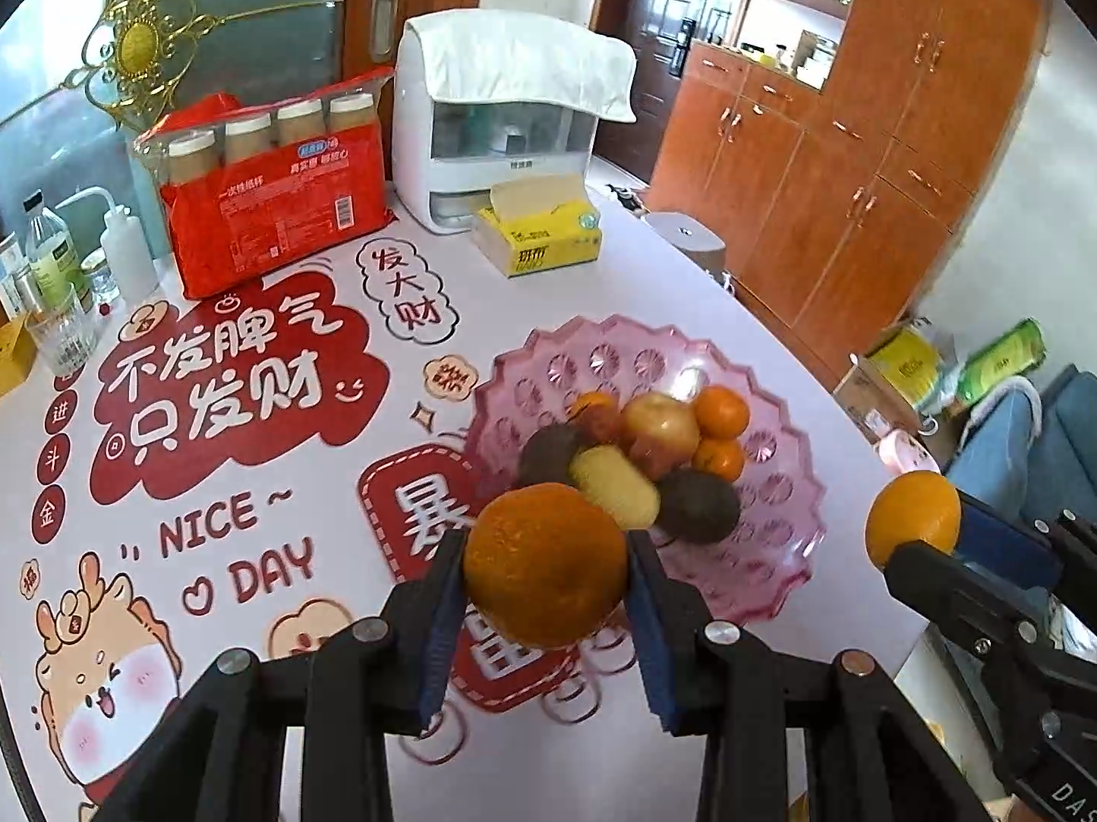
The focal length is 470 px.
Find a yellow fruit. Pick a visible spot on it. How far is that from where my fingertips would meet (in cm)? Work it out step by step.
Where the fingertips would meet: at (537, 547), depth ~ 13.1 cm
Yellow fruit: at (613, 485), depth ~ 29.5 cm
Forward = object depth - fingertip depth = 29.5 - 13.1 = 16.4 cm
Right of the fingertips ~ 4.8 cm
Down from the fingertips ~ 0.3 cm
Straight-line distance = sqrt(forward**2 + right**2 + down**2) = sqrt(16.4**2 + 4.8**2 + 0.3**2) = 17.1 cm
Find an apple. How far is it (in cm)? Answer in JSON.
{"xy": [662, 428], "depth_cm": 33.9}
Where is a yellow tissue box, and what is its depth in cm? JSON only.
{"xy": [541, 234], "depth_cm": 51.1}
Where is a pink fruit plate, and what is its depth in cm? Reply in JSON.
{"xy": [783, 510], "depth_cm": 32.6}
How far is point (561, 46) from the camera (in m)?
0.427
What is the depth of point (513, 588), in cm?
9.6
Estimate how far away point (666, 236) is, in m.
1.371
